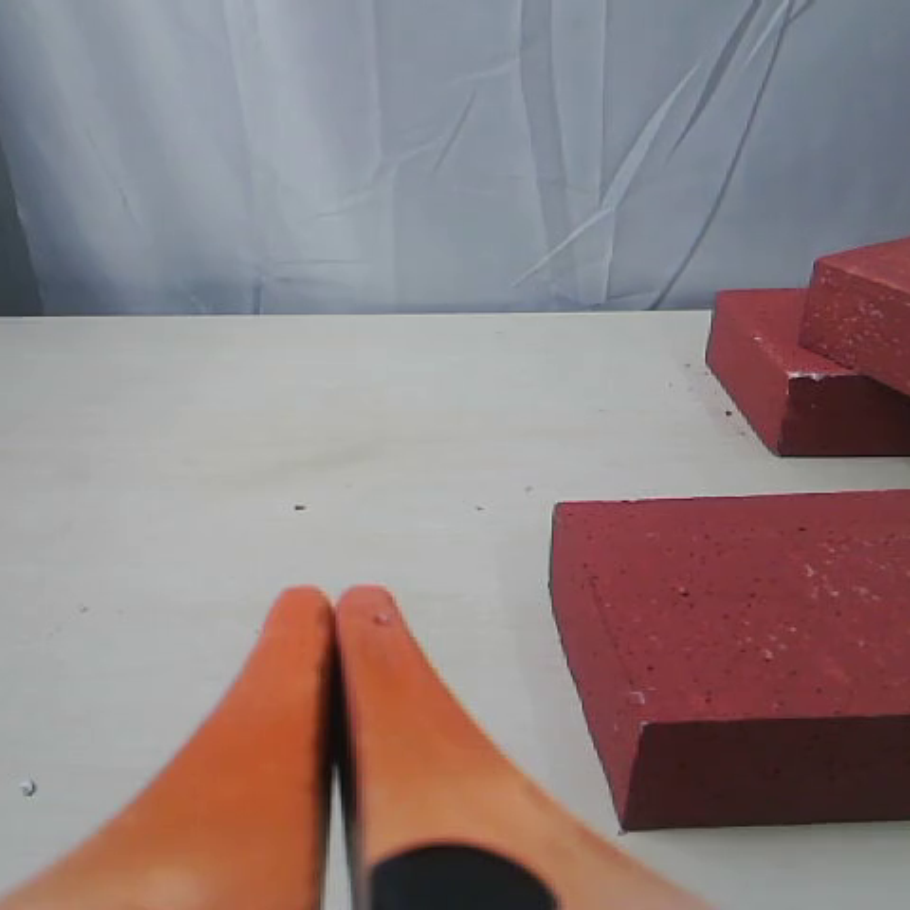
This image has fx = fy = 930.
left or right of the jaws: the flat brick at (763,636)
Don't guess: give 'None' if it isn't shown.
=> right
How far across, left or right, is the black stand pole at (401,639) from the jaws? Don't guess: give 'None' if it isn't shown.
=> None
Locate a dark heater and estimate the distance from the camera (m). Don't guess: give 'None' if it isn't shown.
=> None
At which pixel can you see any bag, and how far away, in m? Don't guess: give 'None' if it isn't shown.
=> None
